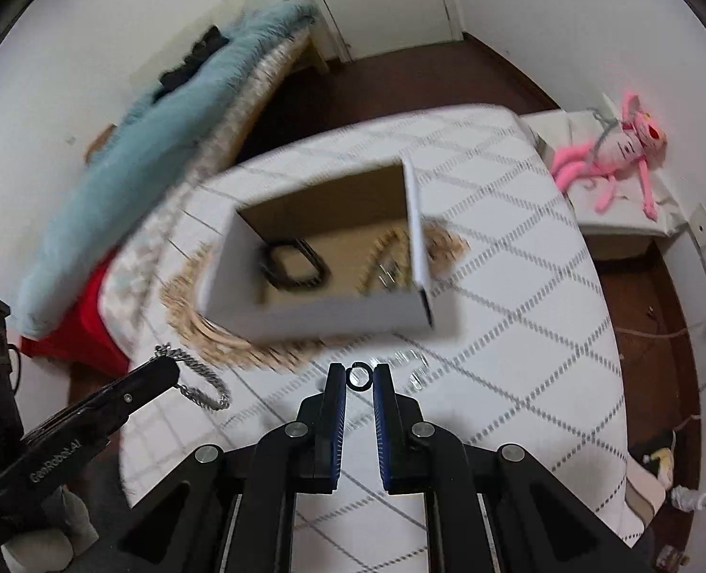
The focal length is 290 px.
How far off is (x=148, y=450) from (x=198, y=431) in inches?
4.14

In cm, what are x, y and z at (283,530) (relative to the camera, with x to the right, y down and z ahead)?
(-1.4, 4.7, 4.1)

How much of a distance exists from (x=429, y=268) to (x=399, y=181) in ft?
0.254

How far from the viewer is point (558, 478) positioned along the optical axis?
13.0 centimetres

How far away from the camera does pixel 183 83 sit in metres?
0.972

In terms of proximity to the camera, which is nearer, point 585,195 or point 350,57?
point 585,195

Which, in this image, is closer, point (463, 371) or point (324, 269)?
point (463, 371)

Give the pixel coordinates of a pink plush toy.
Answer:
(608, 151)

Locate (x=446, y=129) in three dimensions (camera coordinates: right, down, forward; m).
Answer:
(0.116, -0.200, 0.319)

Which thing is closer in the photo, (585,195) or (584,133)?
(585,195)

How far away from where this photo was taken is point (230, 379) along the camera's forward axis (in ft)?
0.838

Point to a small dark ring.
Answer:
[359, 377]

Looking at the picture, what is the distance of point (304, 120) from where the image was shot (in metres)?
1.343

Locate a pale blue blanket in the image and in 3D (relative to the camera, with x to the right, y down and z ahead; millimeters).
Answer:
(137, 165), at (-417, -239, 420)

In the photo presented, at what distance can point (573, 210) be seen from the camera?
45.2 cm

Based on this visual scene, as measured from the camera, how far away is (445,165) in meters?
0.290

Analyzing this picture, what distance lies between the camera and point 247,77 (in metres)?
0.762

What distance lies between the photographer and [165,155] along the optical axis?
0.463 metres

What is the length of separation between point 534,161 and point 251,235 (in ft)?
1.026

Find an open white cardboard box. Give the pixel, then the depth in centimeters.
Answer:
[313,312], 19.6 centimeters

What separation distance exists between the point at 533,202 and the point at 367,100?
4.353 feet
